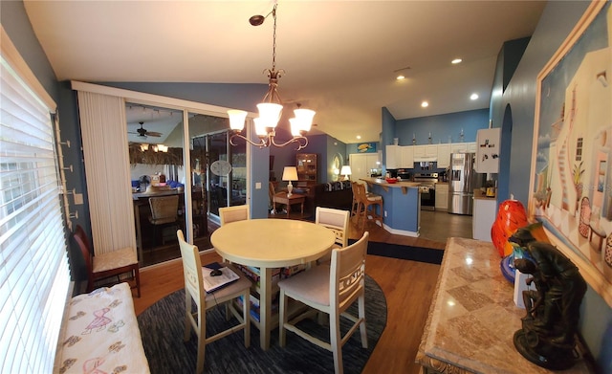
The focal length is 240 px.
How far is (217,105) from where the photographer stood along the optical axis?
11.2ft

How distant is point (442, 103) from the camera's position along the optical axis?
5957mm

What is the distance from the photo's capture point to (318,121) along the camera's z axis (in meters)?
7.70

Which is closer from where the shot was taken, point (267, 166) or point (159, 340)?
point (159, 340)

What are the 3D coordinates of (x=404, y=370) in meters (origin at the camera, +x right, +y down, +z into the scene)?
(0.67, 1.25, 1.60)

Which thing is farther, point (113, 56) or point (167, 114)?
point (167, 114)

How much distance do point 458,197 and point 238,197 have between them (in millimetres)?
5621

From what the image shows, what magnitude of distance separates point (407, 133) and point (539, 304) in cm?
718

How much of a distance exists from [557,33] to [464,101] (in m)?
5.40

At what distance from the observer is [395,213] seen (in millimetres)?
4656

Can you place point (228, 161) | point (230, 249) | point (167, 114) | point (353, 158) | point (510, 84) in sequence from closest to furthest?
point (230, 249), point (510, 84), point (167, 114), point (228, 161), point (353, 158)

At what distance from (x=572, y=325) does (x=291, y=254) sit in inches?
49.9

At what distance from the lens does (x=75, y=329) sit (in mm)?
1368

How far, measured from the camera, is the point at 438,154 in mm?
6699

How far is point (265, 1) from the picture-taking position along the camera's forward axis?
5.45 ft

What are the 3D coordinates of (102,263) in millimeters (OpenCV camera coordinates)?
(-2037, 767, 2357)

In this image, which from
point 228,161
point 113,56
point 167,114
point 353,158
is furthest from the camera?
point 353,158

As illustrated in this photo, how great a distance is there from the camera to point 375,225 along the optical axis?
528 cm

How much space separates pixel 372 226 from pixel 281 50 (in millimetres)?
3963

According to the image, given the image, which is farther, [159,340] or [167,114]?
[167,114]

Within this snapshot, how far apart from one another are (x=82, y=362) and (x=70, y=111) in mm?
2439

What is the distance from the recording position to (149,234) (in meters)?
3.48

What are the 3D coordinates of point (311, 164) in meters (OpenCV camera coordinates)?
(0.20, -0.89, 9.09)
